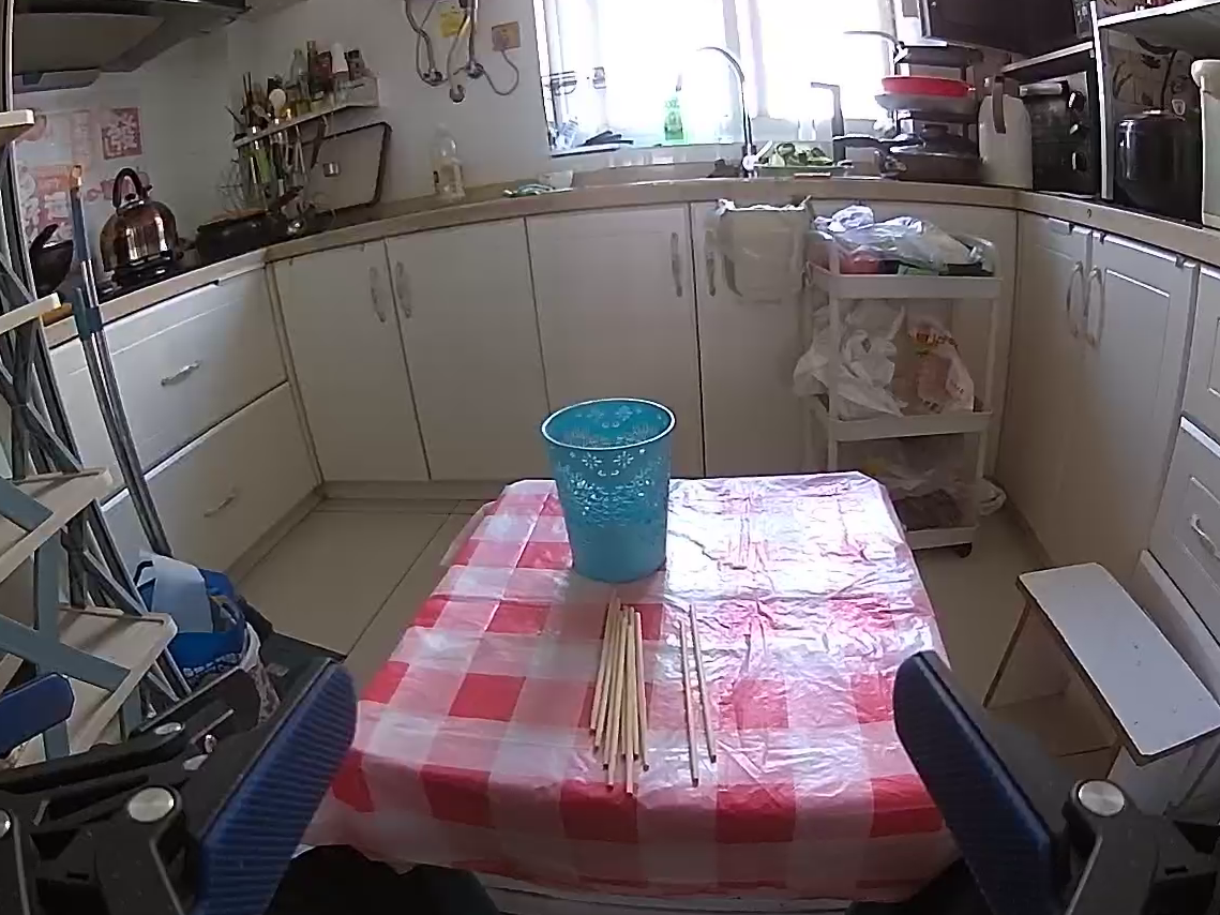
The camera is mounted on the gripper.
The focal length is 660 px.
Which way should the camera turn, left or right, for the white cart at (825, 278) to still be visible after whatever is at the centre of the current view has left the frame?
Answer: Right.
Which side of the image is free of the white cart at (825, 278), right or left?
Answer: Left.
